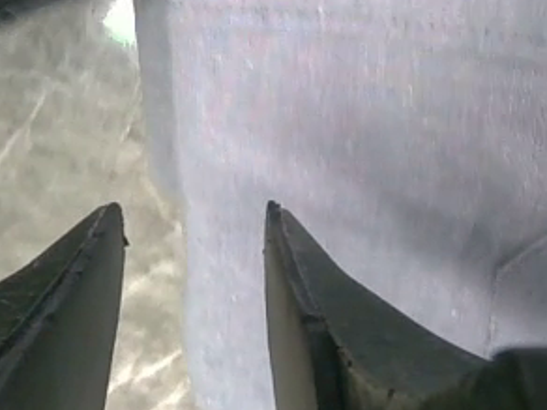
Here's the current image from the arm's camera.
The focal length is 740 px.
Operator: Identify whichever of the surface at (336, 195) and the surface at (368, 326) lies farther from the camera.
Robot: the surface at (336, 195)
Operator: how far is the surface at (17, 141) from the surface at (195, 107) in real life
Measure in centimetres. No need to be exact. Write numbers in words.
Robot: eleven centimetres
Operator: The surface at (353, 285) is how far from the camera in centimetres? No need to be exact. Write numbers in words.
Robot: ten centimetres
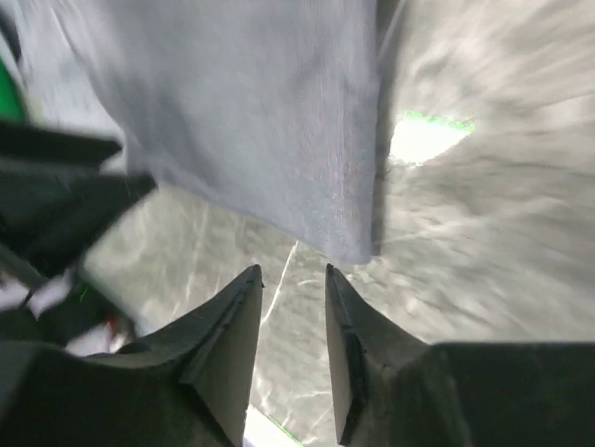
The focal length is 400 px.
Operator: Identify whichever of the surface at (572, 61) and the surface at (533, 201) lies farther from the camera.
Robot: the surface at (533, 201)
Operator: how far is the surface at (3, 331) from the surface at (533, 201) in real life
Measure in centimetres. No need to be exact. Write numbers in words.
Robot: fifty-five centimetres
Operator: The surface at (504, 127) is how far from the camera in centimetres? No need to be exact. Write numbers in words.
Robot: fourteen centimetres
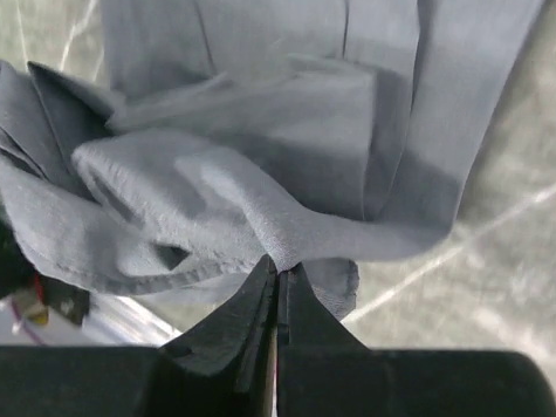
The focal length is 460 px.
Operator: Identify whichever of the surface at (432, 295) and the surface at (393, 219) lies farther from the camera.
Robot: the surface at (432, 295)
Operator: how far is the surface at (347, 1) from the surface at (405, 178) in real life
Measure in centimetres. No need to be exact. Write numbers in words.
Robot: nine centimetres
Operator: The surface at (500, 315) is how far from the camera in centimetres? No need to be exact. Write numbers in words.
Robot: twenty-seven centimetres
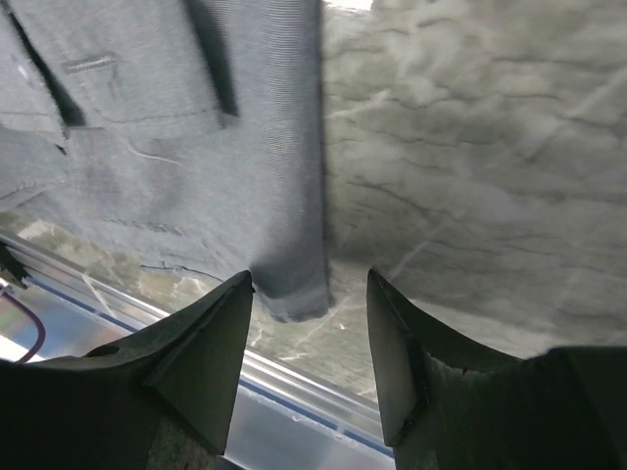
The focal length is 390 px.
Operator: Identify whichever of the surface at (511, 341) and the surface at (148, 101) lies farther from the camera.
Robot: the surface at (511, 341)
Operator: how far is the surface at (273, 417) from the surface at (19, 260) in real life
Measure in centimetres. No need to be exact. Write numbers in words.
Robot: twenty-eight centimetres
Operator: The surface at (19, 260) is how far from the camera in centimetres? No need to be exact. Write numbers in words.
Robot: thirty-five centimetres
